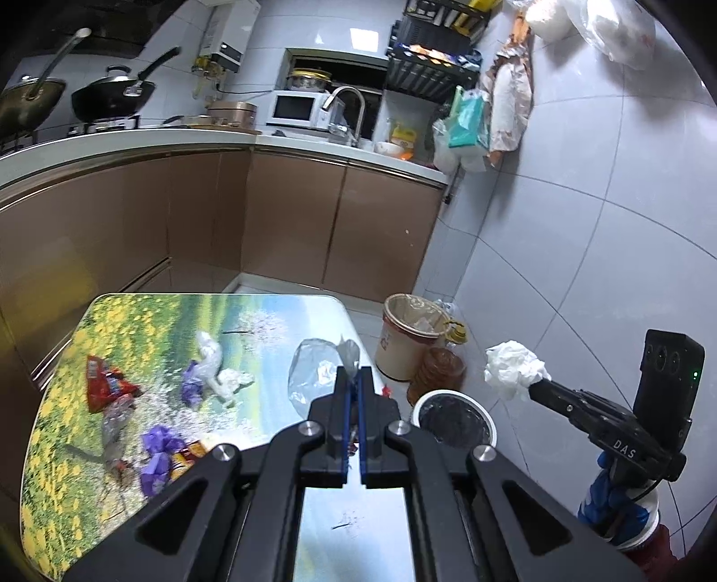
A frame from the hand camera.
Operator: Which would the camera see as farther away: the spot at pixel 441,157 or the spot at pixel 153,433?
Robot: The spot at pixel 441,157
Operator: Estimate the distance between the camera and the spot at pixel 503,189.
Robot: 0.869 m
Operator: What's the z-distance of the spot at pixel 472,300 from the camera?
Robot: 1.005 m
